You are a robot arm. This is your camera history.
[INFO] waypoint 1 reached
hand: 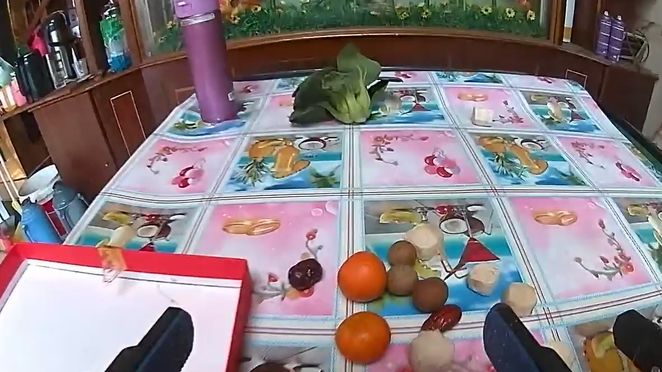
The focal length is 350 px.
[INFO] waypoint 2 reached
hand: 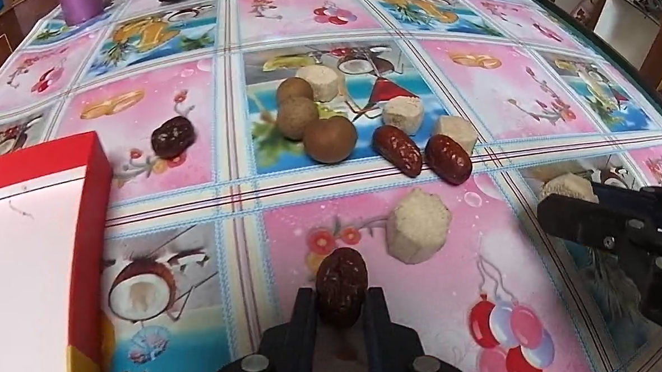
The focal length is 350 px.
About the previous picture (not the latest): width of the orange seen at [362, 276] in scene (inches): 1.3
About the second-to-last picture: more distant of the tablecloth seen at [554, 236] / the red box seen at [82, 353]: tablecloth
